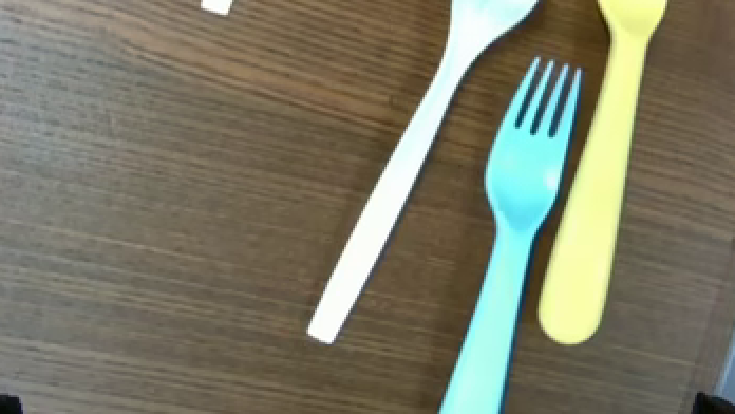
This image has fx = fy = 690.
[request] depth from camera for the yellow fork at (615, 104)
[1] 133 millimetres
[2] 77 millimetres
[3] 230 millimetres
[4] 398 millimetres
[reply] 3
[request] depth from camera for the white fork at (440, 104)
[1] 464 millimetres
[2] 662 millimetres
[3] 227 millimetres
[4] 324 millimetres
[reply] 3
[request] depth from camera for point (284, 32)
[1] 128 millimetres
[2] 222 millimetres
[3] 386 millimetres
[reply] 2
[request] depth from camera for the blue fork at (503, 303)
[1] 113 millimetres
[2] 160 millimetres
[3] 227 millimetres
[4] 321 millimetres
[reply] 3
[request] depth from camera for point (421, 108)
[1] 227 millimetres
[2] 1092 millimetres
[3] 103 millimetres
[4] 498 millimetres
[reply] 1
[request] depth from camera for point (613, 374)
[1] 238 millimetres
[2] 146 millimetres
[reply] 1
